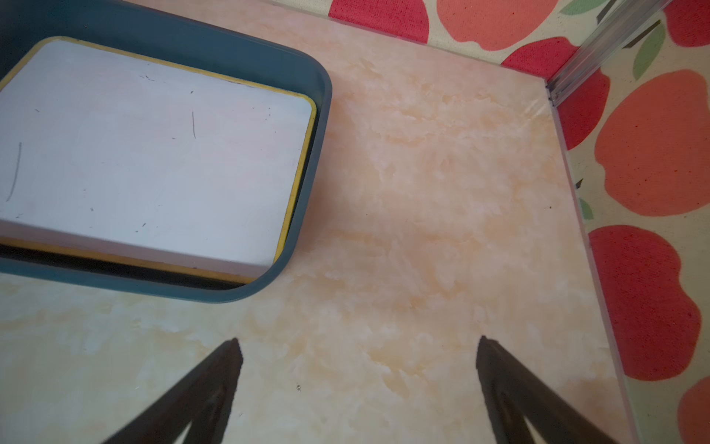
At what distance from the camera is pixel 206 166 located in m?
0.267

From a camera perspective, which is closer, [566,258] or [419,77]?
[566,258]

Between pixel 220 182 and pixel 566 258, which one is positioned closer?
pixel 220 182

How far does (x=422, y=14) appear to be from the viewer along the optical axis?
1.398 feet

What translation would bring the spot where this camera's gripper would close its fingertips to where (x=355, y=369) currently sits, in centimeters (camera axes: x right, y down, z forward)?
(0.1, 8.3, 14.1)

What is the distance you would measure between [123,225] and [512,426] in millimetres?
317

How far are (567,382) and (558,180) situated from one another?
0.260m

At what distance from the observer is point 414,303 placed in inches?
10.53

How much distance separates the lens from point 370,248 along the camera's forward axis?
281 millimetres

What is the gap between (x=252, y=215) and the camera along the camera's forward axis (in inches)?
10.13

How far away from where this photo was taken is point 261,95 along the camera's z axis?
12.30 inches

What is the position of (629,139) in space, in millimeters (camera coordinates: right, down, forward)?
(412, -108, 371)

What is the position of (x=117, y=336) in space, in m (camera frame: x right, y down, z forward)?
(-0.205, 0.096, 0.215)

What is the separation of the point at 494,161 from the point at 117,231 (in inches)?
18.04

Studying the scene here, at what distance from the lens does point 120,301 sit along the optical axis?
0.735 feet

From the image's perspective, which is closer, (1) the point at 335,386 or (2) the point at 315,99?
(1) the point at 335,386

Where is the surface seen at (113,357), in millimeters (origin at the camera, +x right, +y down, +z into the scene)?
(-203, 110, 209)

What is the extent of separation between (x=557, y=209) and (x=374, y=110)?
0.297 meters

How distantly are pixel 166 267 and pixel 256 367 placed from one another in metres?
0.120

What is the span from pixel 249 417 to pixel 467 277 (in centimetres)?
25.4

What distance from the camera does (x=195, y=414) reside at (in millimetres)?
75

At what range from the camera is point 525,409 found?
68 millimetres

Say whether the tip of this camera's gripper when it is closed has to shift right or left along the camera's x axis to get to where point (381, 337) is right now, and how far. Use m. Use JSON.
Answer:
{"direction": "right", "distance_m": 0.027}

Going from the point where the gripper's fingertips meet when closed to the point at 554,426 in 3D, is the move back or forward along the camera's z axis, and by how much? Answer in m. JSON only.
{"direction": "back", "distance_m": 0.037}

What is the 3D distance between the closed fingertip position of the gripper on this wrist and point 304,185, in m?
0.158

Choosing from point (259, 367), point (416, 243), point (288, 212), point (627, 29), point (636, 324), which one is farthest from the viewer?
point (627, 29)

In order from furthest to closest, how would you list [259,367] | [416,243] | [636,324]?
[636,324], [416,243], [259,367]
